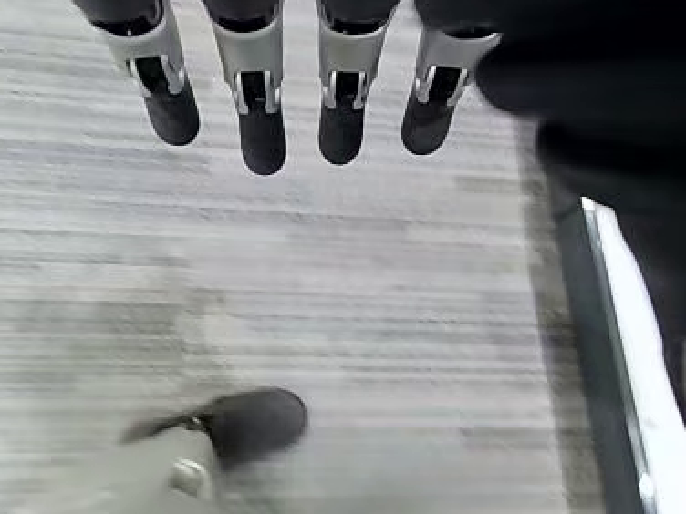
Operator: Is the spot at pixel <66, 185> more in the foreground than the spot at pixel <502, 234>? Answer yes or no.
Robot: Yes
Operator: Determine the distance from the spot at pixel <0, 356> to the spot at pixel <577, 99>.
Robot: 55.7 centimeters
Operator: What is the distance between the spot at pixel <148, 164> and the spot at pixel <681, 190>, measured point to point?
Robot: 54.8 centimeters
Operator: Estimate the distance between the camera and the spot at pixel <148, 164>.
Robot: 55.7 centimeters
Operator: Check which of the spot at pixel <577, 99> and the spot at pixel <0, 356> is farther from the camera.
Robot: The spot at pixel <0, 356>
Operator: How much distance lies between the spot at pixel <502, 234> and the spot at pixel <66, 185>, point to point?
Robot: 45.7 centimeters
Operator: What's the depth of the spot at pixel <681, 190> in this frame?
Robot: 6.9 centimeters
